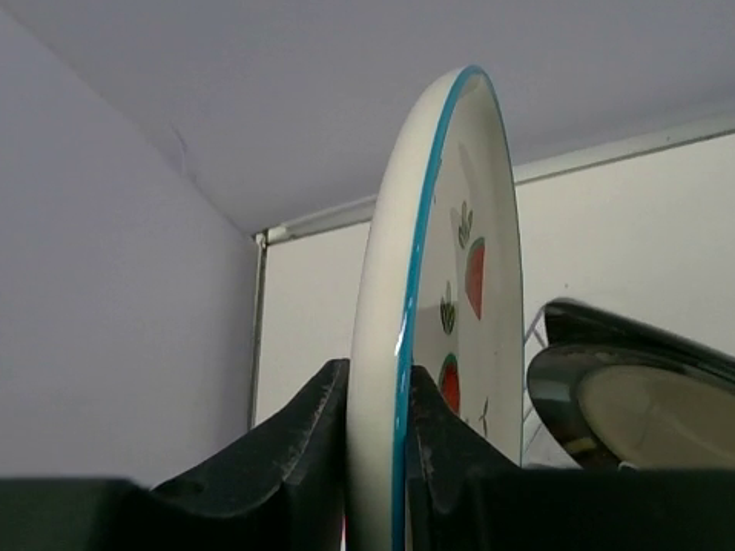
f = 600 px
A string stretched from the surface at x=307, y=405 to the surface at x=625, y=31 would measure 21 inches.
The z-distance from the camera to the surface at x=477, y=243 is 9 inches.
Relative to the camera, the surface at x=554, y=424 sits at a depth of 17 inches.
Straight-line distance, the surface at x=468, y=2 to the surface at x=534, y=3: 2 inches.
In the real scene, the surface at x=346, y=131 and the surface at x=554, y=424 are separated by 14 inches, point to point.
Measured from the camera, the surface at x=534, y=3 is 19 inches away.
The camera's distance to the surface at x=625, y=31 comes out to 20 inches.
